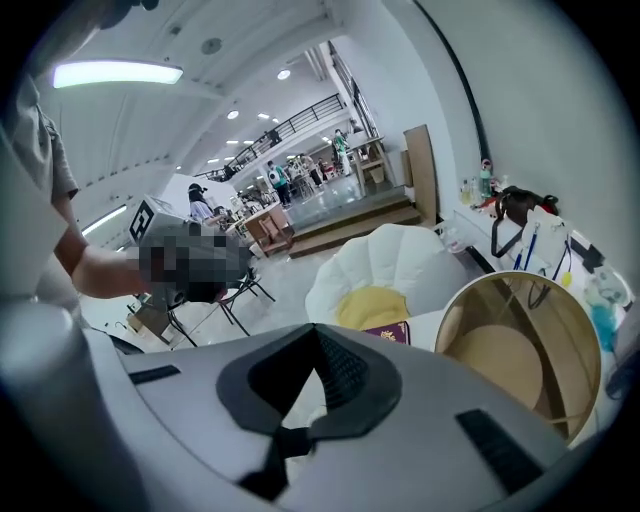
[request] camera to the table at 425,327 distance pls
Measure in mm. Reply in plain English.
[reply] Approximately 491 millimetres.
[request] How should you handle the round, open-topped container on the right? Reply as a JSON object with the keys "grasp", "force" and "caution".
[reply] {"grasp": "pinch the rim, with one jaw inside and one outside", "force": "gentle", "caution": "keep it upright and avoid knocking the items on the surface beside it"}
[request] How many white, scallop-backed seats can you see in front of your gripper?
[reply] One
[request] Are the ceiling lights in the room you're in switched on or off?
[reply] Switched on
